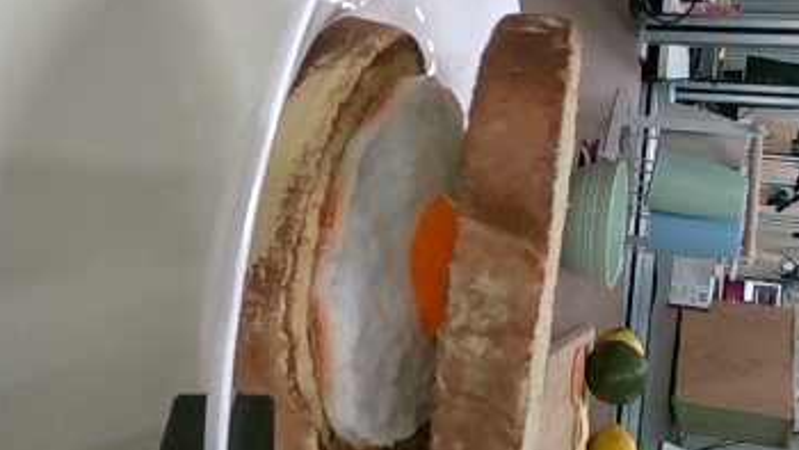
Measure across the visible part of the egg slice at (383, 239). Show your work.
Real size ≈ 8.0 cm
Endpoints: (360, 444), (402, 81)
Apparent size = √((402 − 360)² + (444 − 81)²) = 365 px
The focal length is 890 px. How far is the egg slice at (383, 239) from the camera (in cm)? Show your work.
Distance = focal length × real size ÷ apparent size = 890 × 8.0 ÷ 365 = 19.5 cm
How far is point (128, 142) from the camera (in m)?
0.249
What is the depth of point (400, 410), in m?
0.191
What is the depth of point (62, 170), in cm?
22.6
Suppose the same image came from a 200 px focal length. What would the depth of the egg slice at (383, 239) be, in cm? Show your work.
Distance = focal length × real size ÷ apparent size = 200 × 8.0 ÷ 365 = 4.4 cm
